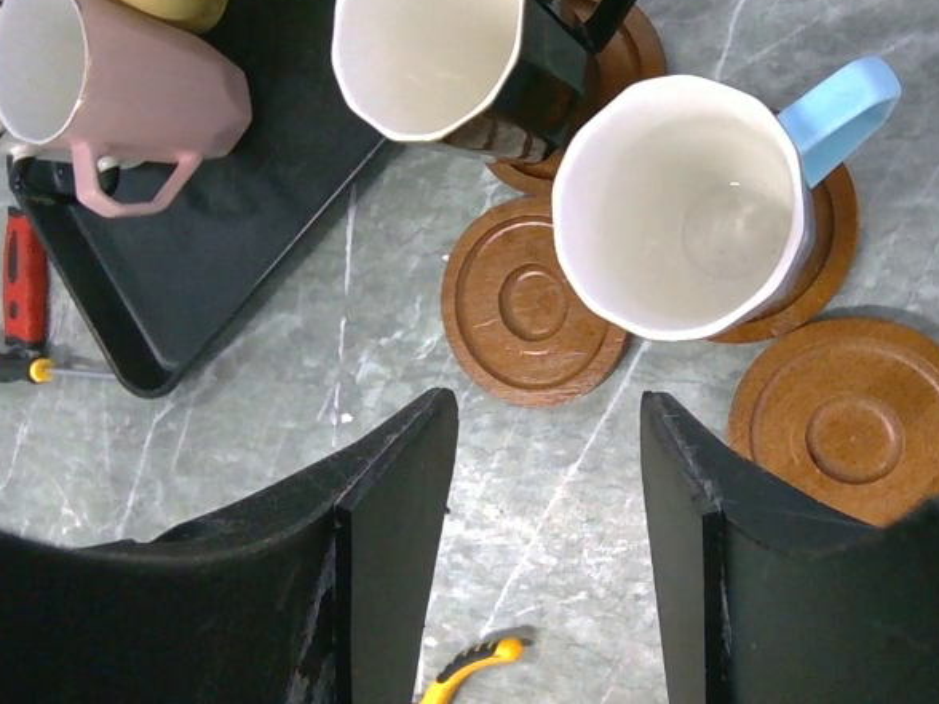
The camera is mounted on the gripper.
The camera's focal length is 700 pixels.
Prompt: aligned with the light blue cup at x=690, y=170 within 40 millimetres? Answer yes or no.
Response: No

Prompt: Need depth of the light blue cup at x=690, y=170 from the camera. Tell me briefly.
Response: Close to 280 millimetres.

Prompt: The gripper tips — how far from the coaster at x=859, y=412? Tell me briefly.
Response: Around 207 millimetres, I'd say.

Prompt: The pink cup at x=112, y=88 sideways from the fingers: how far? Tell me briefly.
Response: Approximately 230 millimetres left.

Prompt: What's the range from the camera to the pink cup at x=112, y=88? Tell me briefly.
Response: 348 millimetres from the camera.

